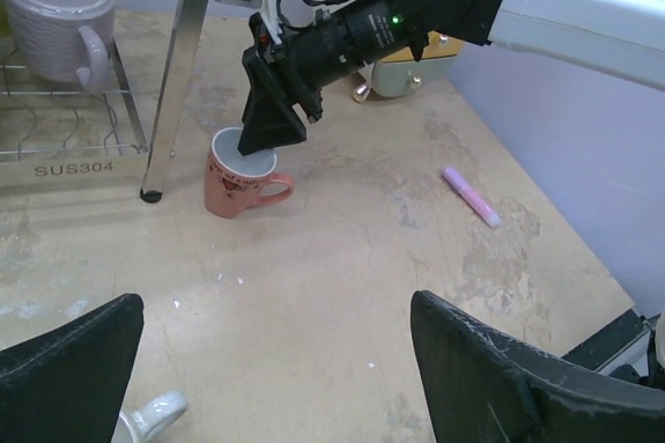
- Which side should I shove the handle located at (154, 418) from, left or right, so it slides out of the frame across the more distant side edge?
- Left.
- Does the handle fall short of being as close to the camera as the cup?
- No.
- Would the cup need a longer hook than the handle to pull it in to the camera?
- Yes.
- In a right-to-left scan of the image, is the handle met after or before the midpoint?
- After.
